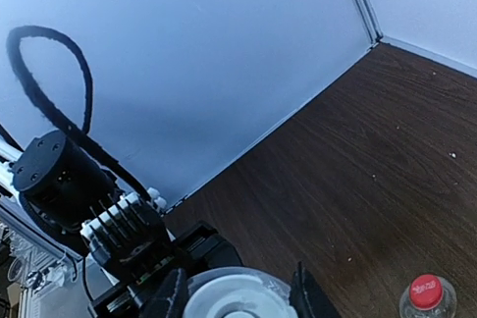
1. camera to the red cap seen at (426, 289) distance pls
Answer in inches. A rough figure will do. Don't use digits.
Nine inches.
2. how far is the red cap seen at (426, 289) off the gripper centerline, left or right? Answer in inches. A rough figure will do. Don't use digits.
Six inches to the right.
